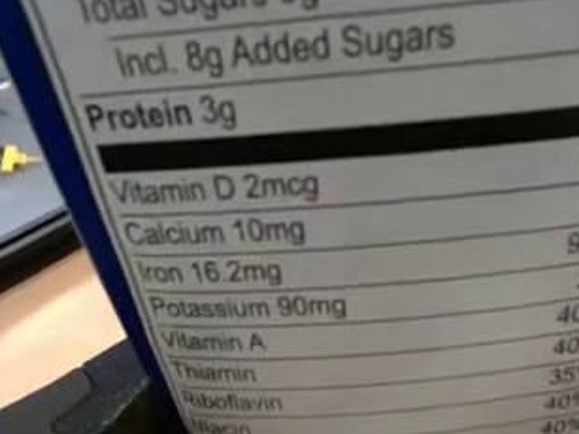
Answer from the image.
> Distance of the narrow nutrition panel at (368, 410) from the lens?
68 mm
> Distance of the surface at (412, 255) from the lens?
57 mm
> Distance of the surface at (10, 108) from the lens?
2586 mm
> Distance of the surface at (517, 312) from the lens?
59 mm
